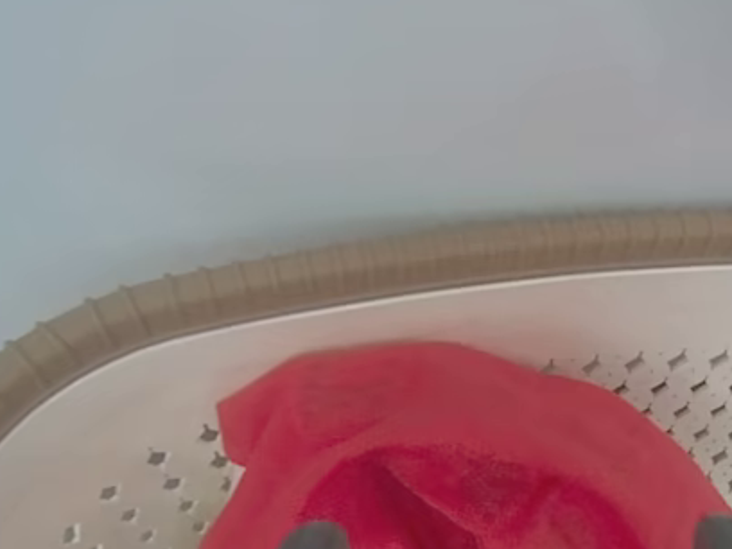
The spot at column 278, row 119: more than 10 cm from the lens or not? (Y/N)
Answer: Y.
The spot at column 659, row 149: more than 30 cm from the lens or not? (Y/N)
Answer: N.
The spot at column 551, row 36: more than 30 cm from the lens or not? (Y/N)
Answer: N.
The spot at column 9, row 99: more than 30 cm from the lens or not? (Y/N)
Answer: N.
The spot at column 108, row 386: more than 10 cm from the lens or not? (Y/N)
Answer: Y.
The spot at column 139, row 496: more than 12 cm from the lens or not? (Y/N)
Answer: Y.
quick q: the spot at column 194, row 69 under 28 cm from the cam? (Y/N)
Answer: Y.
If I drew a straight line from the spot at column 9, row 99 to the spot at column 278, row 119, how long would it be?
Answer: Roughly 4 cm.
